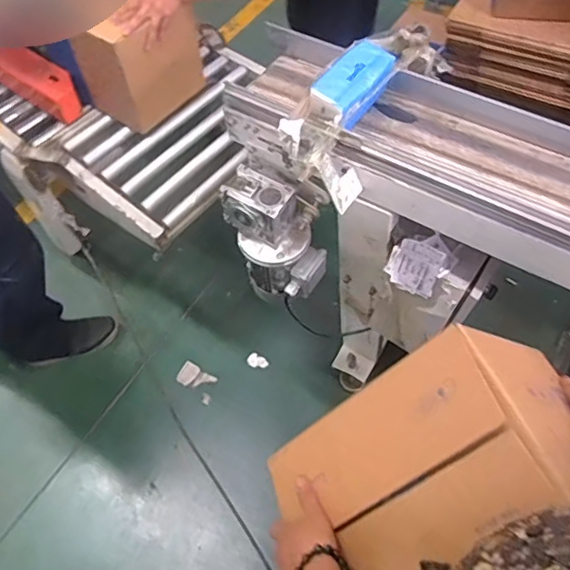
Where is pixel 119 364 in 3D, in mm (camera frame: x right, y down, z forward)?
(-476, 223, 1600)

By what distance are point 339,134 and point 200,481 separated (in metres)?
0.964

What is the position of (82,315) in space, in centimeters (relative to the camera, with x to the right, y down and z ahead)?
(-60.1, 8.9, 164.1)

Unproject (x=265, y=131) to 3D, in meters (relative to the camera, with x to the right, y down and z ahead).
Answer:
(-0.034, -0.268, 0.933)

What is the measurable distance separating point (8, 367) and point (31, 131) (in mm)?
657

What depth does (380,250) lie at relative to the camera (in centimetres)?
102.6

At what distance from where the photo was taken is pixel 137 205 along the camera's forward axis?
1.257m

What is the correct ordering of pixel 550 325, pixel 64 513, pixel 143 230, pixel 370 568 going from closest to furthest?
pixel 370 568 → pixel 143 230 → pixel 64 513 → pixel 550 325

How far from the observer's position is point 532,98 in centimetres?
168.6

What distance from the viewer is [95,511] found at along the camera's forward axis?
140.6 centimetres

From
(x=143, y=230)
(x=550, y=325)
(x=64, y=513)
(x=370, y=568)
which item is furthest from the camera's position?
(x=550, y=325)

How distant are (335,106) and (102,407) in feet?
3.617

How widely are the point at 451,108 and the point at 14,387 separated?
135.7cm

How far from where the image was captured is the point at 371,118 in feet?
3.004

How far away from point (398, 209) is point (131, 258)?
1.110 m

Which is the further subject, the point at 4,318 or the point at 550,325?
the point at 550,325

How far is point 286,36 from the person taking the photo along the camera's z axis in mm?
969

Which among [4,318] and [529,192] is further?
[4,318]

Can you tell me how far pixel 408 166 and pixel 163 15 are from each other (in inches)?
28.53

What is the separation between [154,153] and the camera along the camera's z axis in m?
1.397

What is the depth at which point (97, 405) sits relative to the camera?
1.539 m

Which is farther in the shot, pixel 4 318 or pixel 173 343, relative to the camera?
pixel 173 343

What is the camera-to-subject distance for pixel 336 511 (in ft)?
2.139
